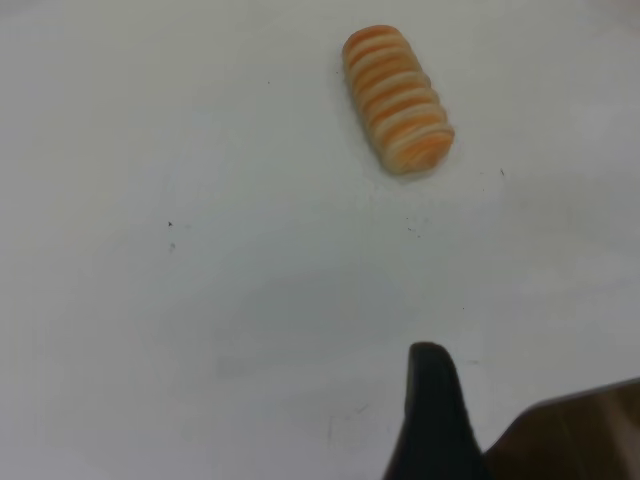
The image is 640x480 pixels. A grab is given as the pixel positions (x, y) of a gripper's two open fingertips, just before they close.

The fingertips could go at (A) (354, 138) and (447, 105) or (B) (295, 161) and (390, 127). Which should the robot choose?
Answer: A

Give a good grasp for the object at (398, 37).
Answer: [[347, 118], [441, 92]]

